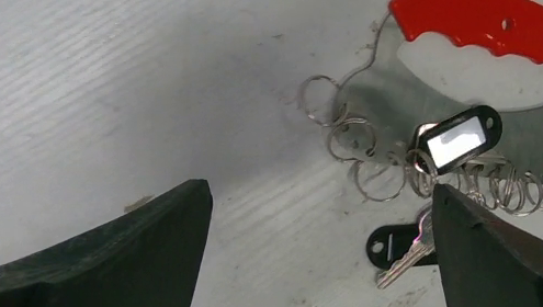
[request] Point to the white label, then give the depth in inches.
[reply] column 457, row 140, 8.6 inches
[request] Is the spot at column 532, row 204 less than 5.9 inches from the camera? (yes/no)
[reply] no
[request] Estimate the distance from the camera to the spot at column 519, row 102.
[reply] Along the camera's viewing axis, the spot at column 519, row 102 is 8.8 inches out.
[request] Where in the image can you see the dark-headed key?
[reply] column 409, row 258
